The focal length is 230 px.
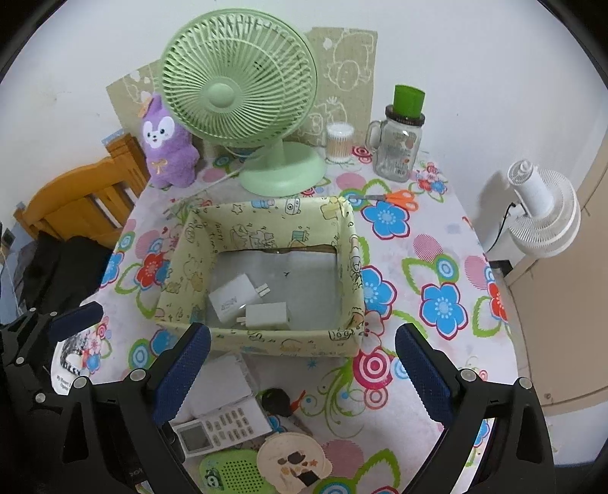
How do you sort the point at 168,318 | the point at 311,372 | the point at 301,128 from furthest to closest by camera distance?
the point at 301,128, the point at 311,372, the point at 168,318

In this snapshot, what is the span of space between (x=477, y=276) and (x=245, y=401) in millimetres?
375

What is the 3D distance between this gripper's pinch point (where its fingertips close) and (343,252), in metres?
0.137

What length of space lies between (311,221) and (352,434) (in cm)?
25.8

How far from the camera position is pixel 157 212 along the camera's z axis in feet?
1.373

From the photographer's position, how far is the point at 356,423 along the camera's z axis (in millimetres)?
213

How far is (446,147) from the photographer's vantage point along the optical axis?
483 mm

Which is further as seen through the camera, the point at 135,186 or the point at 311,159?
the point at 135,186

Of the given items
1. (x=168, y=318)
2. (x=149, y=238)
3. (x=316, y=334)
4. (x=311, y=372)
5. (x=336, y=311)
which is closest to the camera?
(x=316, y=334)

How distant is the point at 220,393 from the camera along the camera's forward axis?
215 mm

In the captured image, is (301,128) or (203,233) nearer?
(203,233)

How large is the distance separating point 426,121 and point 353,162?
0.229m

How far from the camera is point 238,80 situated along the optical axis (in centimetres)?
19.7

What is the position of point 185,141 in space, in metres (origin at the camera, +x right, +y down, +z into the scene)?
(-0.241, -0.244, 0.395)

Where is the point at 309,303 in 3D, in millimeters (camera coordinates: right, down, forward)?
(9, 55, 291)

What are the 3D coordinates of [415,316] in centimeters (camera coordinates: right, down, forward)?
(15.0, 7.5, 27.7)

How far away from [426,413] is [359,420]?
0.084 meters

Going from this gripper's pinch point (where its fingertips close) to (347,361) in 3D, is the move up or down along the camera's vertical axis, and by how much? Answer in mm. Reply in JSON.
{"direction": "down", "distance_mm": 84}

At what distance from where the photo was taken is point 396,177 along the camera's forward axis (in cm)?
40.6

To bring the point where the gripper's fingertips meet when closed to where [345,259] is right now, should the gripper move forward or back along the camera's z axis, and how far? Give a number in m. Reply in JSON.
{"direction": "forward", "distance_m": 0.111}

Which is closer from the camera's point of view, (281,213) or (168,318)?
(168,318)

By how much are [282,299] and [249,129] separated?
8.92 inches

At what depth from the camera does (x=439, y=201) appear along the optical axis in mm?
389

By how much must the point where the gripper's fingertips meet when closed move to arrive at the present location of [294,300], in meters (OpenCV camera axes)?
(-0.011, 0.014, 0.166)

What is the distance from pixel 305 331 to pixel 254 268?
6.46 inches

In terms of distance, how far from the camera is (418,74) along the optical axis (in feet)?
1.092

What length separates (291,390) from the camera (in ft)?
0.791
